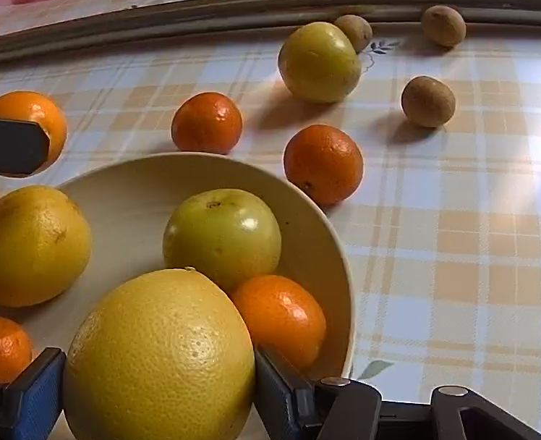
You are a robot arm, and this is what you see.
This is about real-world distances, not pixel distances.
distance the spot at (25, 32) to the spot at (377, 316): 16 inches.
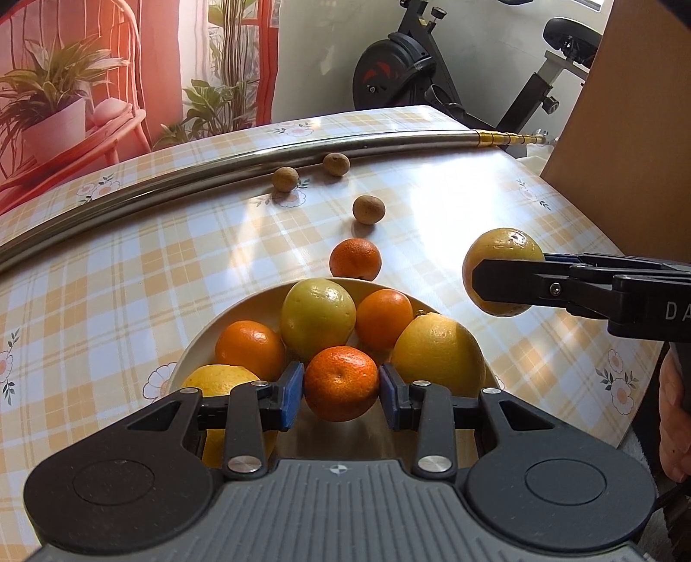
distance the spot at (370, 394) to the spot at (435, 493): 3 inches.
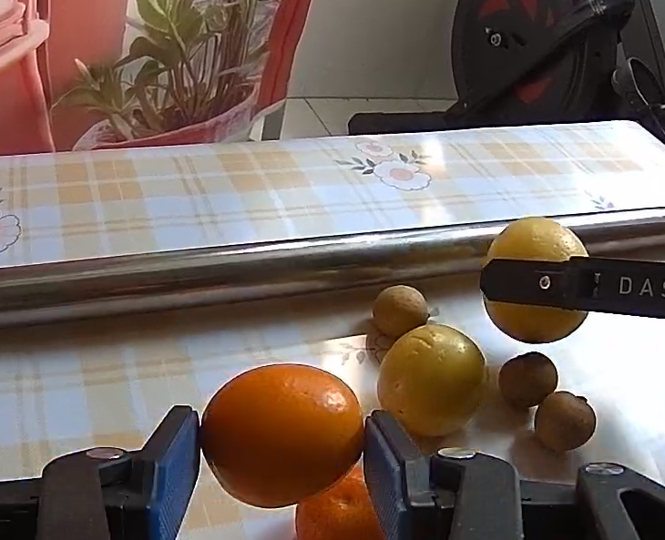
distance the spot at (300, 462) to the spot at (130, 442): 6 inches.
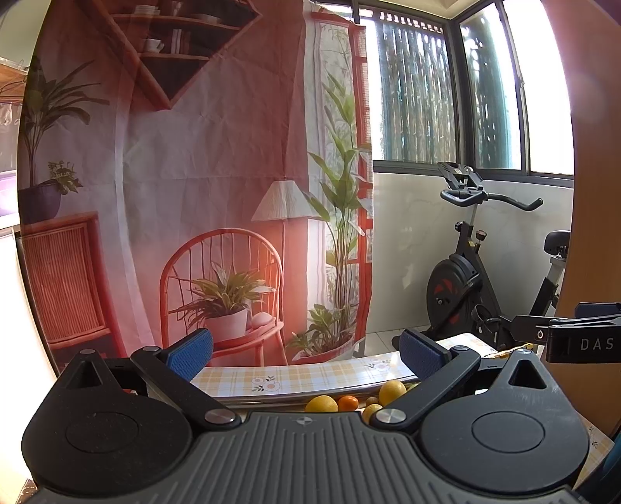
distance the spot at (96, 248) to the spot at (246, 385): 18 inches.
